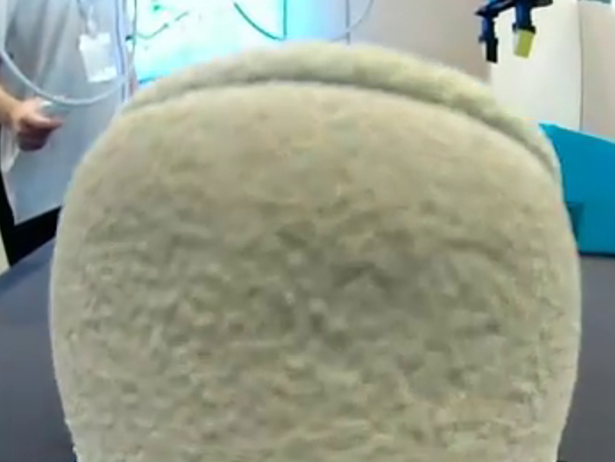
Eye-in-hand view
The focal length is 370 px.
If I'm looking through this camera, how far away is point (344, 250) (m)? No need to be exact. 0.04 meters
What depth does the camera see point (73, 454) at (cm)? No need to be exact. 12 centimeters
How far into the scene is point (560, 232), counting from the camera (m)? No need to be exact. 0.04 meters
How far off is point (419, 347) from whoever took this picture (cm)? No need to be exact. 4 centimeters
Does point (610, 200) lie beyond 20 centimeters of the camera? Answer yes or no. Yes
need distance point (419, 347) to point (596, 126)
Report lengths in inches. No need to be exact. 93 inches
